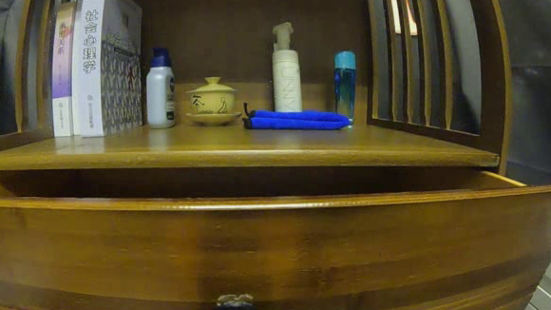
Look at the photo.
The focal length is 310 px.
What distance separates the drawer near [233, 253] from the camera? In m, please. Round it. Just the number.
0.13

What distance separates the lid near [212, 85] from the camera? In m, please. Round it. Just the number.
0.45

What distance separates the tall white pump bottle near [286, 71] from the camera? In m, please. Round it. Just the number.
0.48

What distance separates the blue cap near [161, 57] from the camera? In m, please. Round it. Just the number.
0.41

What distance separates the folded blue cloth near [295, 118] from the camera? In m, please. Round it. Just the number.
0.42

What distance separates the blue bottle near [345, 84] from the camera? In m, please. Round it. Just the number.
0.49

